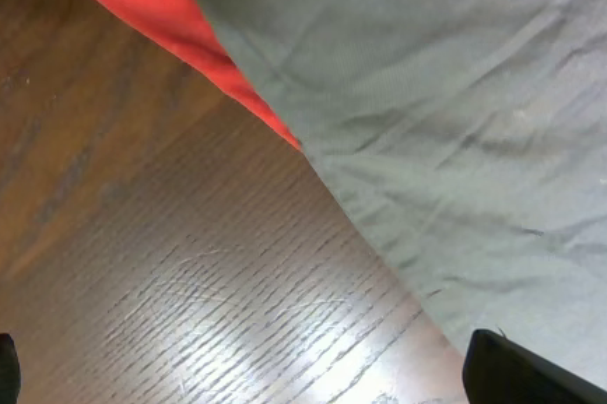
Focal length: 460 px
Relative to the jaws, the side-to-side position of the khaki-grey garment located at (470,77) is 10 cm to the right.
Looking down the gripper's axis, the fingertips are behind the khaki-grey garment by 13 cm.
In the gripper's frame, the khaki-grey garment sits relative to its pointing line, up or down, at 4 cm up.
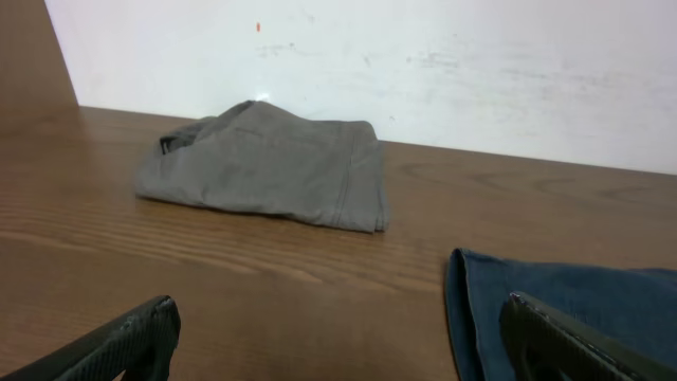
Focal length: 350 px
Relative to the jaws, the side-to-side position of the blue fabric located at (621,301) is 25 cm to the right.
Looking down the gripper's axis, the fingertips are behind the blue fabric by 16 cm.
